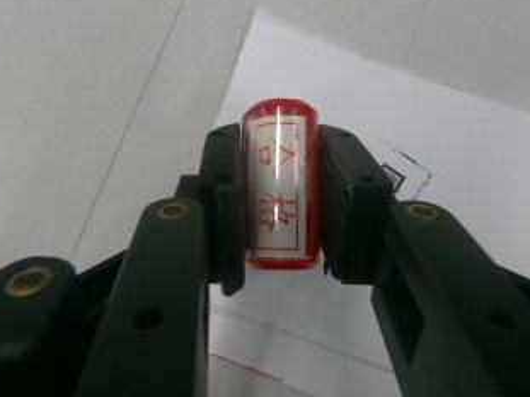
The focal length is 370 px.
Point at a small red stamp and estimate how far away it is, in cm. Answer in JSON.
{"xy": [280, 193], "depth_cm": 10.1}
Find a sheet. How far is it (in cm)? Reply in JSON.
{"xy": [478, 159], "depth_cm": 13.8}
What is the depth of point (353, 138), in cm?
10.5
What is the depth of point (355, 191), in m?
0.082
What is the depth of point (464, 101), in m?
0.140
